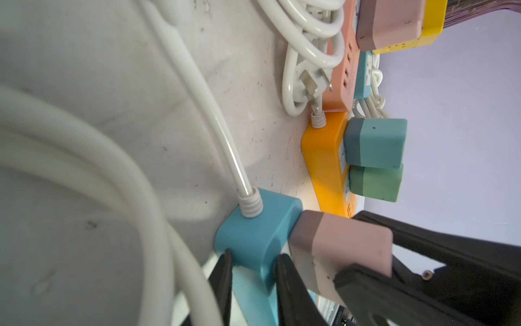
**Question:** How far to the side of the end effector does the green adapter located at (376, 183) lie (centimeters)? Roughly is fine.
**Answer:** Right 13 centimeters

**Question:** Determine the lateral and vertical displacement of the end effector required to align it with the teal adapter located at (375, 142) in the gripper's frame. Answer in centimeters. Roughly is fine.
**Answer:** Right 10 centimeters, up 3 centimeters

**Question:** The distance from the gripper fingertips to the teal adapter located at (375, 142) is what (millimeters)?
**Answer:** Approx. 140 millimeters

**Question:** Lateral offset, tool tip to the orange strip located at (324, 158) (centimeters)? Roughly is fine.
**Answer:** Right 6 centimeters

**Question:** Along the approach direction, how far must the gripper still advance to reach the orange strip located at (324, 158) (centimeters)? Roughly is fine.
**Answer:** Approx. 9 centimeters

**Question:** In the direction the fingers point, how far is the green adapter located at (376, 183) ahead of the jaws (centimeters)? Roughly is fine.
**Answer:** Approx. 10 centimeters

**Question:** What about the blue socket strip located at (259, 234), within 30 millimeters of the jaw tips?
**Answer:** Yes

